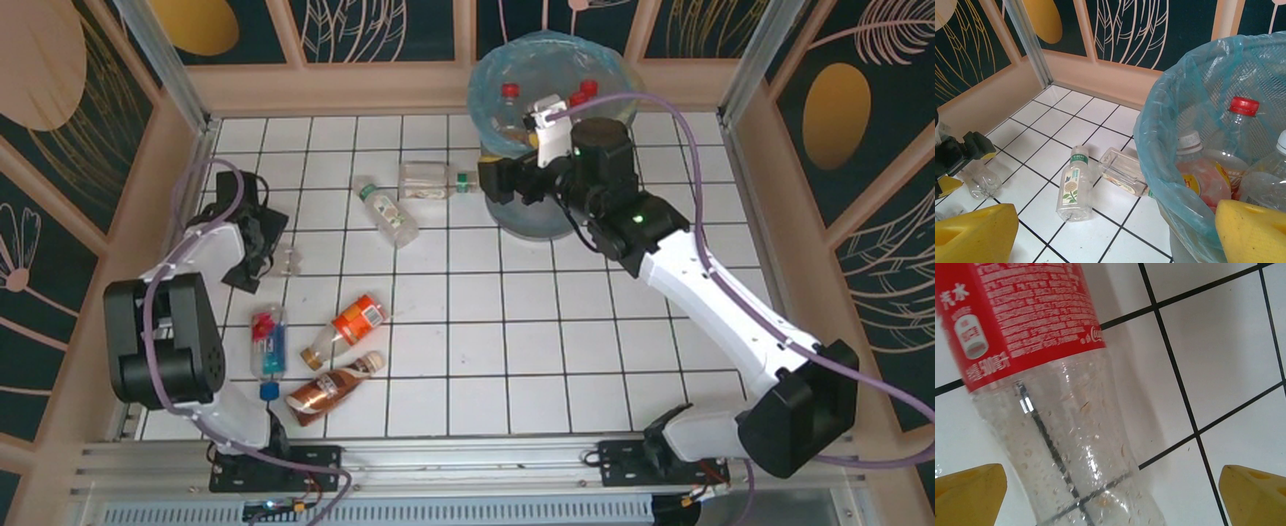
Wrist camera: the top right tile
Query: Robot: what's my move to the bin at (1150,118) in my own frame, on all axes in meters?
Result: right 0.030 m, then up 0.005 m, then forward 0.095 m
